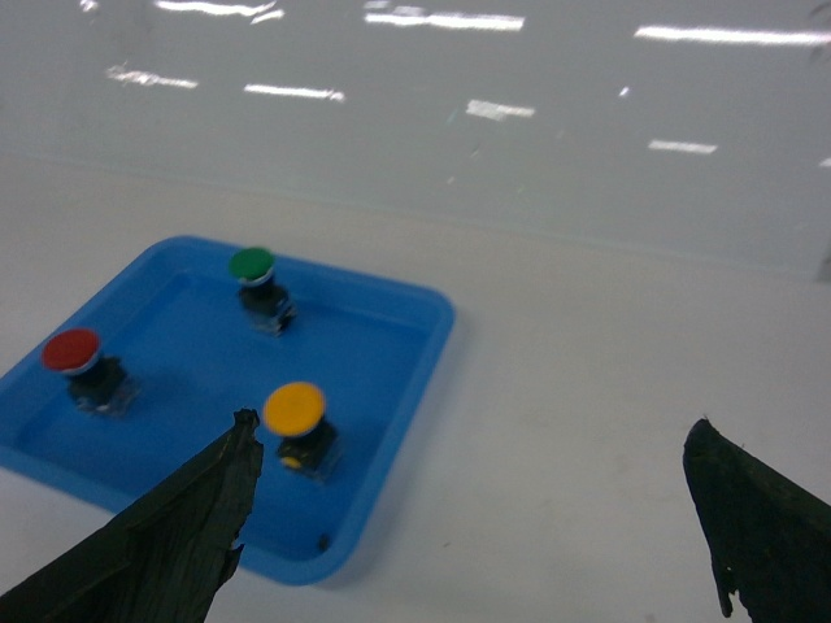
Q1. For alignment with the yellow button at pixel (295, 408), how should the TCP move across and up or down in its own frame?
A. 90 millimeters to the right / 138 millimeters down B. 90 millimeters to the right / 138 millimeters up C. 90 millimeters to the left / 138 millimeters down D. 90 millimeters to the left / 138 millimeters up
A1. C

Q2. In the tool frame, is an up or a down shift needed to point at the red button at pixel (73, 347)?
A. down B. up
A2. A

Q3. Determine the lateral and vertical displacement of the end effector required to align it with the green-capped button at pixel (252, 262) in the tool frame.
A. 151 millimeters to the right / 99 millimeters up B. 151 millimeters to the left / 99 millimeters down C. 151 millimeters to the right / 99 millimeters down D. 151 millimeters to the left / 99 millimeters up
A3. B

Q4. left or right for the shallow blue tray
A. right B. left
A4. B

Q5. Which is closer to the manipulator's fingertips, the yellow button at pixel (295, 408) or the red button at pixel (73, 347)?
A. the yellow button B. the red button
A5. A

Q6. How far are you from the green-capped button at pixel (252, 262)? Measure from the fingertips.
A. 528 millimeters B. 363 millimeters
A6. B

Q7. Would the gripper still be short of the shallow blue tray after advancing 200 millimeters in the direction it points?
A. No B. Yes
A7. B

